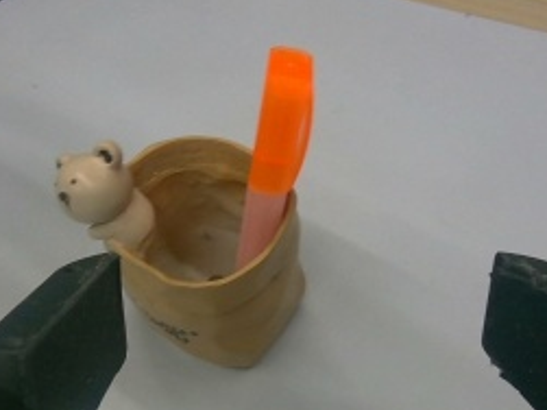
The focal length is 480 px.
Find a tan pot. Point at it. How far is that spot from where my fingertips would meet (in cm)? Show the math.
Where the fingertips would meet: pixel (297, 277), depth ≈ 11.2 cm
Tan pot: pixel (221, 310), depth ≈ 16.8 cm
Forward = object depth - fingertip depth = 16.8 - 11.2 = 5.6 cm
Right of the fingertips ≈ -2.3 cm
Down from the fingertips ≈ 1.5 cm
Straight-line distance = √(forward² + right² + down²) = √(5.6² + (-2.3)² + 1.5²) = 6.2 cm
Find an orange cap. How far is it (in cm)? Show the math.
Pixel: (286, 118)
Edges: (272, 194), (296, 52)
Apparent span = √((296 - 272)² + (194 - 52)²) = 144 px
Physical span ≈ 4.4 cm
Depth = focal length × physical span / apparent span = 480 × 4.4 / 144 = 14.7 cm
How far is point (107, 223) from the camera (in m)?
0.17
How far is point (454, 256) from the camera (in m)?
0.24
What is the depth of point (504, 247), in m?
0.24
